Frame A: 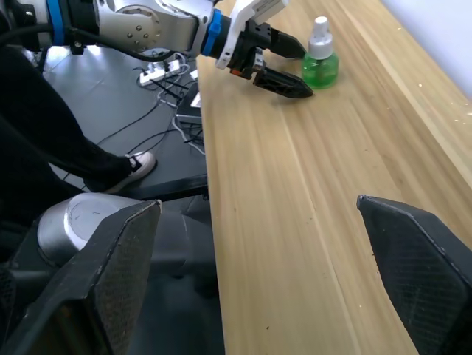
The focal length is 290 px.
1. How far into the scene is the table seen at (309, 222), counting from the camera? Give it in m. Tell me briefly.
Maybe 0.26 metres.
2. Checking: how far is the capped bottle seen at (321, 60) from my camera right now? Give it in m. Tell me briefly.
It's roughly 0.32 metres from the lens.
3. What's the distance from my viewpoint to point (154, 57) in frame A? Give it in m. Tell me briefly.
The camera is 0.33 metres from point (154, 57) in frame A.
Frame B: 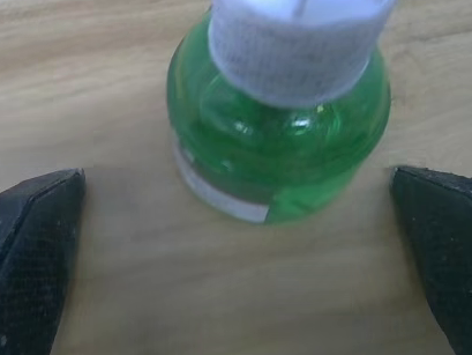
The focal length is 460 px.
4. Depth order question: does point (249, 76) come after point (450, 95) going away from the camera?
no
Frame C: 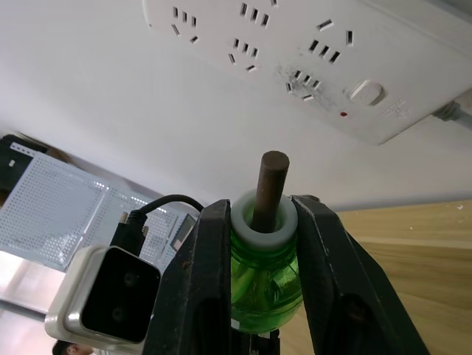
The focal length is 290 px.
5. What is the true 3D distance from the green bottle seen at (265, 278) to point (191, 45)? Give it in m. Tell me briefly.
Looks like 0.15 metres.
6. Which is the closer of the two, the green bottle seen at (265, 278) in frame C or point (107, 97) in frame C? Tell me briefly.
That's the green bottle seen at (265, 278) in frame C.
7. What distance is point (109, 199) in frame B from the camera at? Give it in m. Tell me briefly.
The depth is 0.10 metres.
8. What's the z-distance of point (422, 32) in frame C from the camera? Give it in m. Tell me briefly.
About 0.12 metres.
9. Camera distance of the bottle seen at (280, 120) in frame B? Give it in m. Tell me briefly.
It's 0.07 metres away.
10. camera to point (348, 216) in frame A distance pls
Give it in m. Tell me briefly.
Roughly 0.25 metres.
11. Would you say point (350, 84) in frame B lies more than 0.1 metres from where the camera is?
no
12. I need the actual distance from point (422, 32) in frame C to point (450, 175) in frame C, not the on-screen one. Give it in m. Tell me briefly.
About 0.21 metres apart.
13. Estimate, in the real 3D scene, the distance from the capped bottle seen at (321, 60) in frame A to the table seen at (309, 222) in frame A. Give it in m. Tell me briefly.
That's roughly 0.19 metres.
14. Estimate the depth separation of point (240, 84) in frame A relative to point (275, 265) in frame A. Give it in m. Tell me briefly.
Something like 0.14 metres.
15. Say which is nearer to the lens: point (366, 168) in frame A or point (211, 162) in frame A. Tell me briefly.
Point (366, 168) in frame A is the nearer one.
